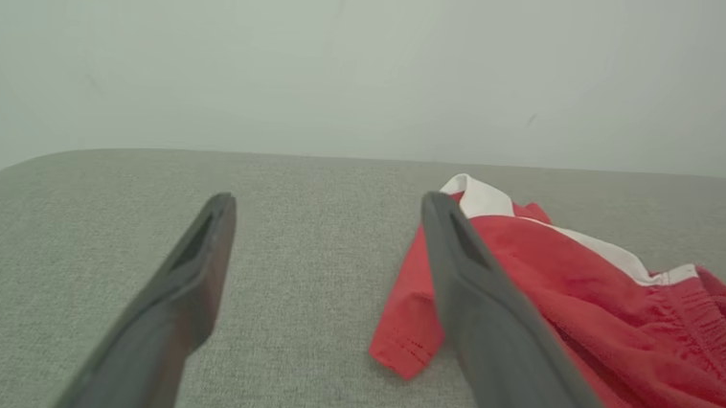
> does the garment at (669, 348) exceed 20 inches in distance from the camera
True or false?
False.
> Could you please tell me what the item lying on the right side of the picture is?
It is a crumpled red garment with white trim.
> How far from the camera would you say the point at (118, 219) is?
13.3 inches.
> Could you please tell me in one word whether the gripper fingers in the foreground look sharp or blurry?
Blurry
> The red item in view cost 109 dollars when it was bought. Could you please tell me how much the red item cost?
The red item cost 109 dollars.
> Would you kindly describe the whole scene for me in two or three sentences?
A red piece of clothing with white trim lies crumpled on a grey, textured surface. Behind the surface is a plain, pale wall. Two dark grey gripper fingers reach into the view from the bottom.
